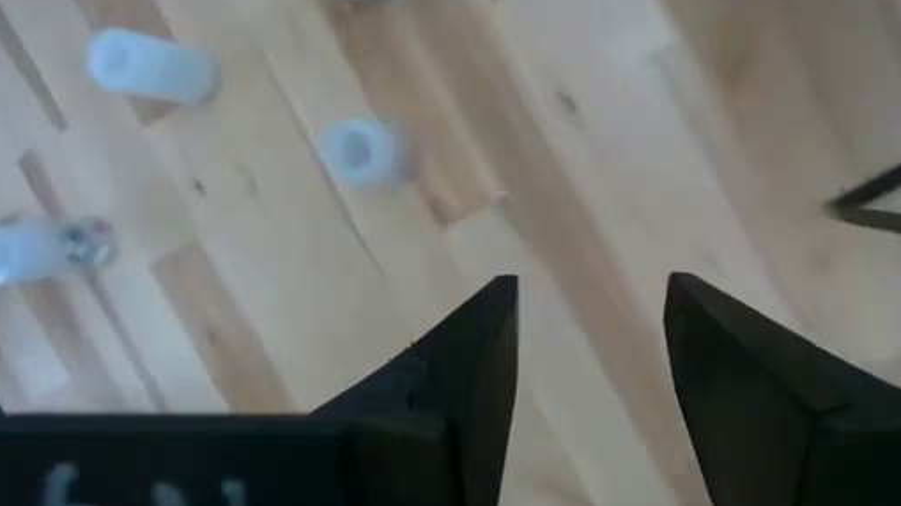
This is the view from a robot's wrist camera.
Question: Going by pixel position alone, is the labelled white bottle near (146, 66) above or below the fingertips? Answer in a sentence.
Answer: In the frame, the labelled white bottle near (146, 66) is above the fingertips.

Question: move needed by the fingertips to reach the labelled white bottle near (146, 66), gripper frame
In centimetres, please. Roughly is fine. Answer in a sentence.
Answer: Relative to the jaws and in their own frame, the labelled white bottle near (146, 66) is 21 cm left, 2 cm up and 20 cm forward.

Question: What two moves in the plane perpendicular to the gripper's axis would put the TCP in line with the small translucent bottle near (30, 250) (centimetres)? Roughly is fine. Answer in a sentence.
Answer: To line the gripper up with the small translucent bottle near (30, 250) in its own frame, it should move 30 cm left and 9 cm down.

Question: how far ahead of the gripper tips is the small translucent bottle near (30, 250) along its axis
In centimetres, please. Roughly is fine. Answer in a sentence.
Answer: The small translucent bottle near (30, 250) lies ahead of the gripper tips, along the gripper axis, by 20 cm.

